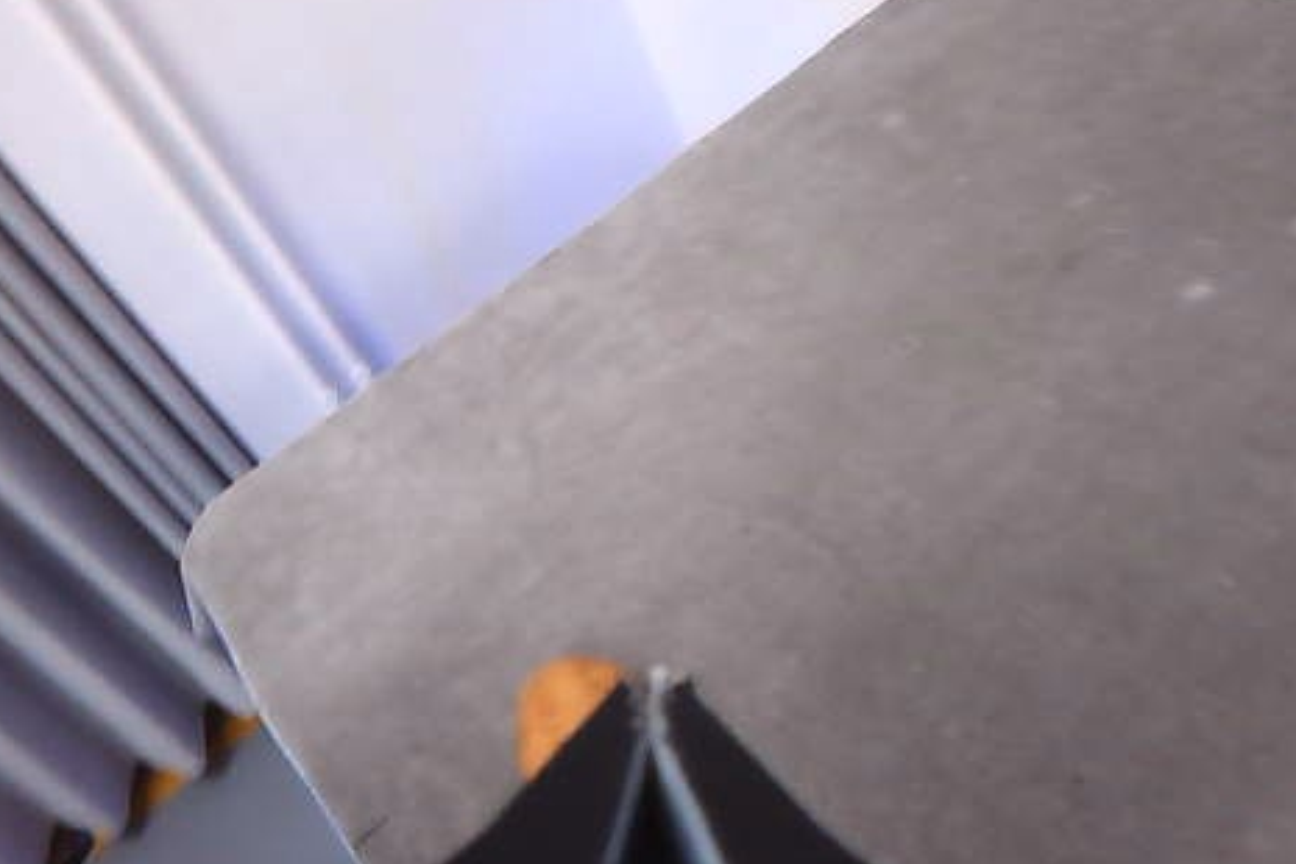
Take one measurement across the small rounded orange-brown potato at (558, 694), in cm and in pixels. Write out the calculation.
True span ≈ 5.7 cm
Edges: (515, 743), (593, 656)
Apparent span = √((593 - 515)² + (743 - 656)²) = 117 px
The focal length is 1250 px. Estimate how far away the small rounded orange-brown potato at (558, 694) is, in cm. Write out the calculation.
Depth = focal length · true span / apparent span = 1250 · 5.7 / 117 = 60.9 cm
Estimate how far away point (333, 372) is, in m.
1.381
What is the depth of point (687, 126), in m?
1.435
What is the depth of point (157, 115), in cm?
117.4
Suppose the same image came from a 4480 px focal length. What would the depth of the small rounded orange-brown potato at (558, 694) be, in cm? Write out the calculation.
Depth = focal length · true span / apparent span = 4480 · 5.7 / 117 = 218.3 cm
